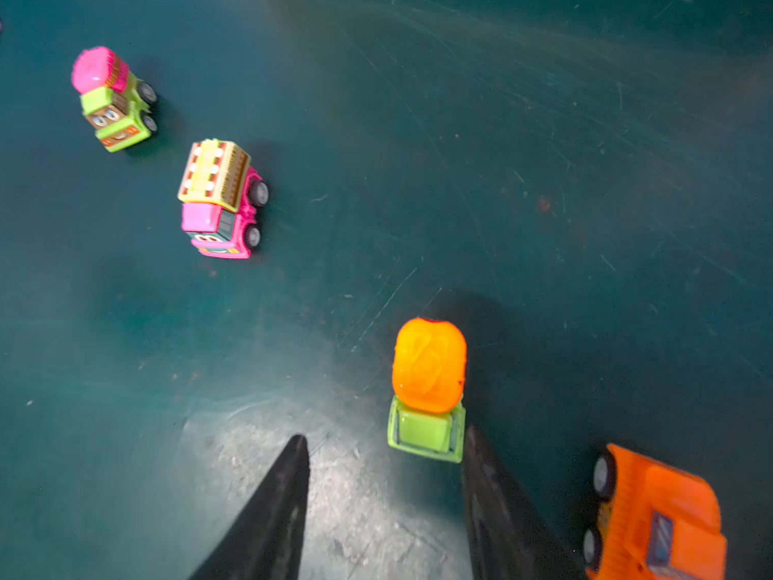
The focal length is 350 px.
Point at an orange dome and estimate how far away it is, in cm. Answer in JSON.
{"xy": [431, 346], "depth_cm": 12.1}
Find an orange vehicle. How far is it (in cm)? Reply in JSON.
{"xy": [656, 542], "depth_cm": 10.2}
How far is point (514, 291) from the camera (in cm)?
15.4
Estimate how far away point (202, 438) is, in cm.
16.8
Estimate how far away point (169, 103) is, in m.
0.229
